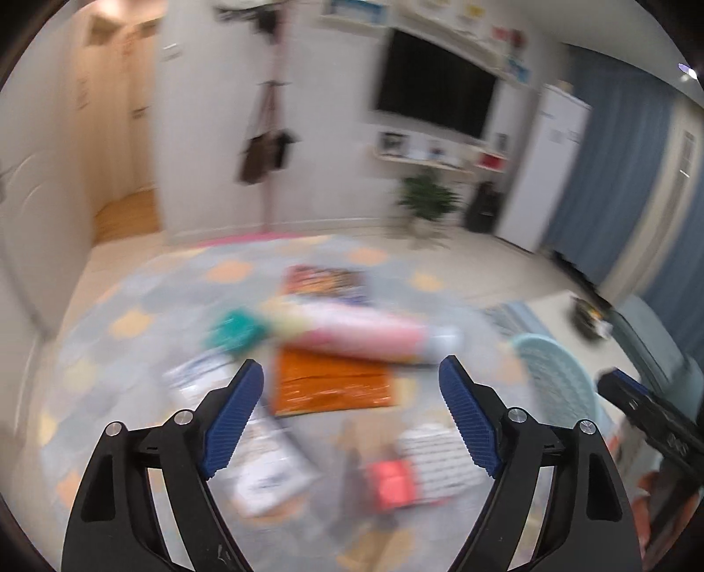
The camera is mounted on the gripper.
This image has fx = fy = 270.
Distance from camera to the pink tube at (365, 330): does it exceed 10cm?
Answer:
yes
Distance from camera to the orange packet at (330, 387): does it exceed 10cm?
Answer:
yes
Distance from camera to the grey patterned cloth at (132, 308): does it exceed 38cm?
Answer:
no
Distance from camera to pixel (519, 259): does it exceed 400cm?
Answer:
no
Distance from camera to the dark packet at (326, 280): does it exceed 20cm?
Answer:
yes
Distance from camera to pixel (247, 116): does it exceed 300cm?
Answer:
no
